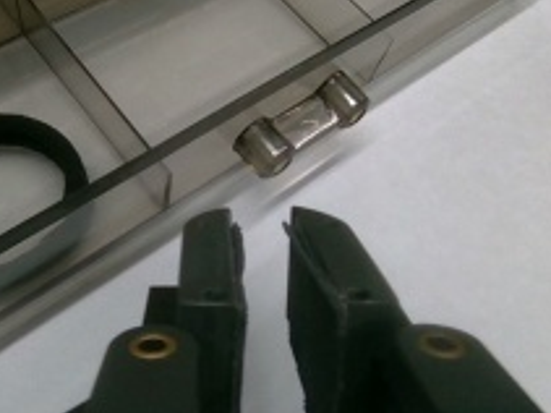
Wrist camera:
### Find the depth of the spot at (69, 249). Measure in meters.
Estimated at 0.114 meters.

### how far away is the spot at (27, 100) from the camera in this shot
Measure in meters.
Estimated at 0.142 meters.

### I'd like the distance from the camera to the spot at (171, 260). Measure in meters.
That's 0.130 meters.

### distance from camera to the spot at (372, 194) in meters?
It's 0.151 meters away.

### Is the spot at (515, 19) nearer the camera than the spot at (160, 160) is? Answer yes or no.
No.

